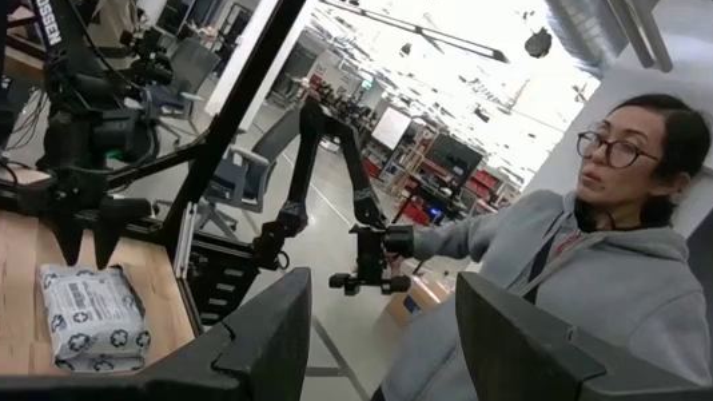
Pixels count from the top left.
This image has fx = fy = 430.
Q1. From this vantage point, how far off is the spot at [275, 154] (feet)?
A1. about 9.4 ft

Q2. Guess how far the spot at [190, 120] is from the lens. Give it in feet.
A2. about 13.6 ft

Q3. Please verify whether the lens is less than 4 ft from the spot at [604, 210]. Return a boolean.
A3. true

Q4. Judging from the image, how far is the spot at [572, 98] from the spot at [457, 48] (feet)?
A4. about 4.2 ft

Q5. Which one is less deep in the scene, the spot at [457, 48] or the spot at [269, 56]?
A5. the spot at [269, 56]

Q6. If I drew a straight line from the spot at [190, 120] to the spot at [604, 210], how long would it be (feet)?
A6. about 13.2 ft

